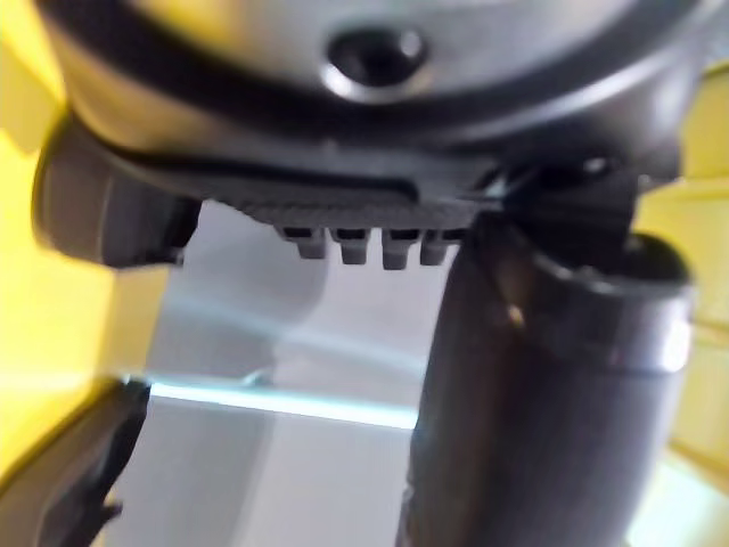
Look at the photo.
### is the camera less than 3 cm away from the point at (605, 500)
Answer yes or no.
no

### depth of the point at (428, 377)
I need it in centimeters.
7.0 cm

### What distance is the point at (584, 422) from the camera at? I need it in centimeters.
4.7 cm

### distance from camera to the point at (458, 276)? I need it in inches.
2.4 in

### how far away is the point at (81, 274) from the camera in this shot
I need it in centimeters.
29.6 cm

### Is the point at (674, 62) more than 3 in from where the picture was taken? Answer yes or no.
no

